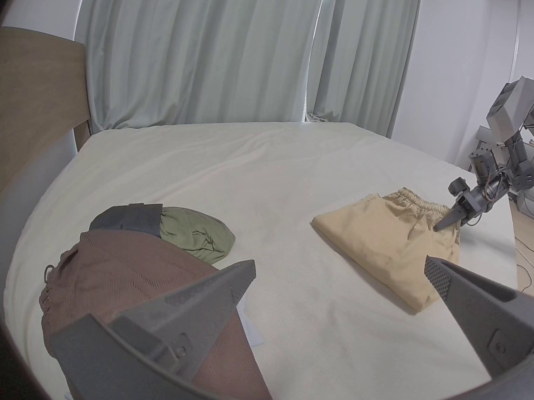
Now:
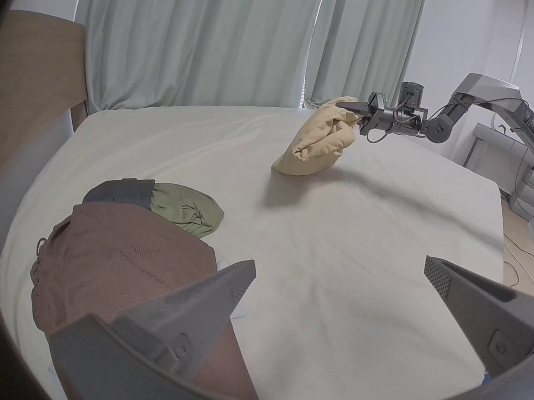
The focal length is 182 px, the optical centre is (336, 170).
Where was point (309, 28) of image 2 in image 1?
[308, 42]
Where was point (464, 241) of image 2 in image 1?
[477, 250]
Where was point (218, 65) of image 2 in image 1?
[220, 82]
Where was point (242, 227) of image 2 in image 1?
[254, 251]
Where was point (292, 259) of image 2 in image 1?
[307, 281]
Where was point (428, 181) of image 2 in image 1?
[436, 190]
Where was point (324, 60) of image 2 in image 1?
[324, 73]
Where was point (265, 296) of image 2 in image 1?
[283, 321]
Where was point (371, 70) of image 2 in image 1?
[371, 80]
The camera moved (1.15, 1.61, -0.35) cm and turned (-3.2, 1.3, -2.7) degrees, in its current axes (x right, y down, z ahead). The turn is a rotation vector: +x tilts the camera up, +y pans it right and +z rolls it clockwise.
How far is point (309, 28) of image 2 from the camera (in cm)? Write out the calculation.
Same point in image 1: (308, 42)
Lens distortion: too large to triangulate
Estimated depth ~ 110.3 cm
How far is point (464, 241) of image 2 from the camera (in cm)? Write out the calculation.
Same point in image 1: (477, 250)
Lens distortion: too large to triangulate
Estimated depth ~ 38.6 cm
